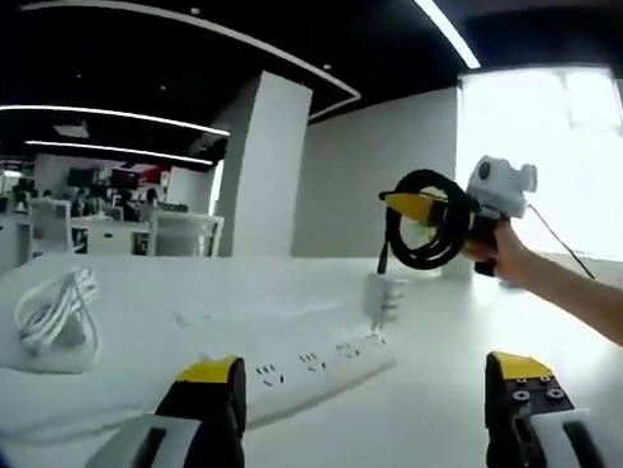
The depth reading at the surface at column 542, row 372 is 0.06 m.
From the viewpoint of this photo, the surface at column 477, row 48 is 1.70 m away.
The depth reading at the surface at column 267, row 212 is 2.81 m.
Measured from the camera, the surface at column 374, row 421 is 0.17 m away.
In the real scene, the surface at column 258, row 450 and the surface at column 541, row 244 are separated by 2.27 m, point to point.
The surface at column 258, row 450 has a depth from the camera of 0.13 m.
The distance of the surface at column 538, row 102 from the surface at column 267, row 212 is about 2.90 m.
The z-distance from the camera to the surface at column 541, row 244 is 1.51 m.
